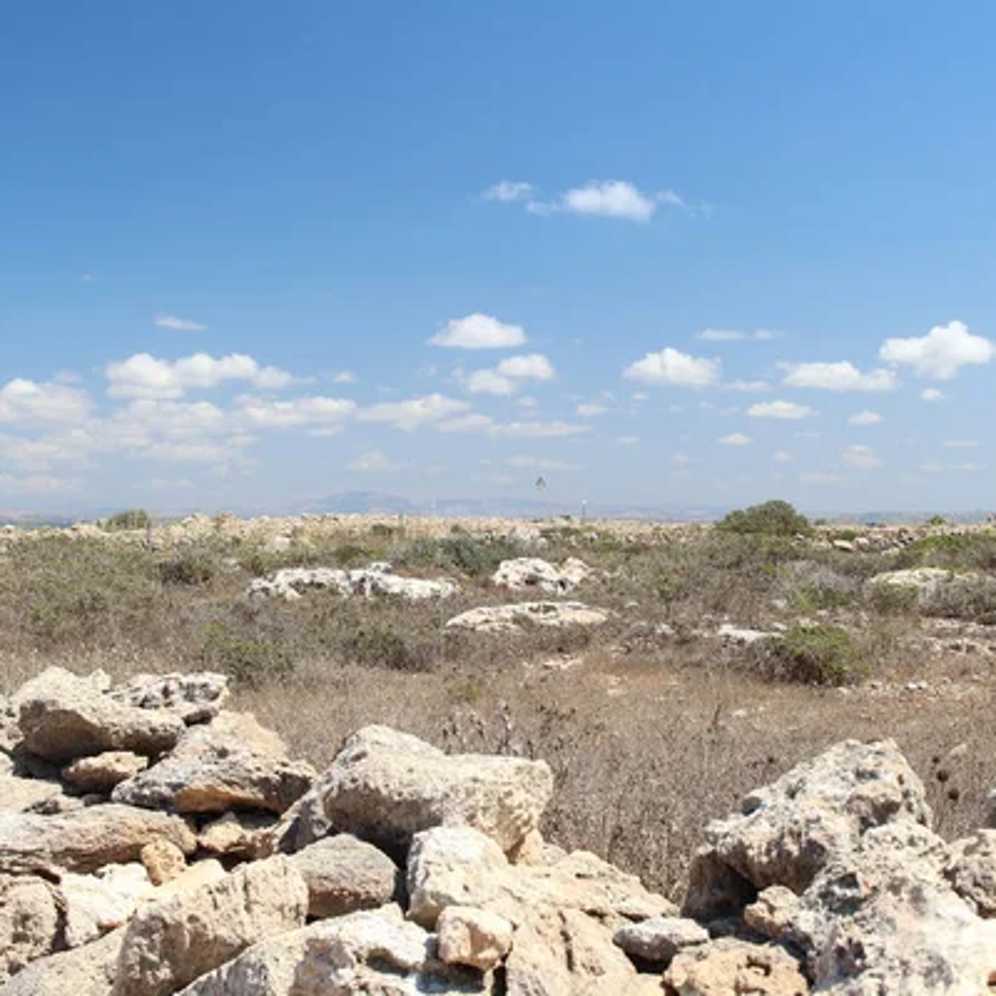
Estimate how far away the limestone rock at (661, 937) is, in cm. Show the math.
Edge pixels: (613, 939), (710, 939)
Actual size ≈ 30.1 cm
Apparent size = 710 − 613 = 97 px
Focal length ≈ 1160 px
Depth = focal length × actual size ÷ apparent size = 1160 × 30.1 ÷ 97 = 360.0 cm
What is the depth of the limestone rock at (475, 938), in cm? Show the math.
Edge pixels: (435, 938), (513, 938)
Actual size ≈ 22.2 cm
Apparent size = 513 − 435 = 78 px
Depth = focal length × actual size ÷ apparent size = 1160 × 22.2 ÷ 78 = 330.2 cm
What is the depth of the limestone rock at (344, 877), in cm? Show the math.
Edge pixels: (304, 883), (394, 863)
Actual size ≈ 31.4 cm
Apparent size = √((394 − 304)² + (883 − 863)²) = 92 px
Depth = focal length × actual size ÷ apparent size = 1160 × 31.4 ÷ 92 = 395.9 cm
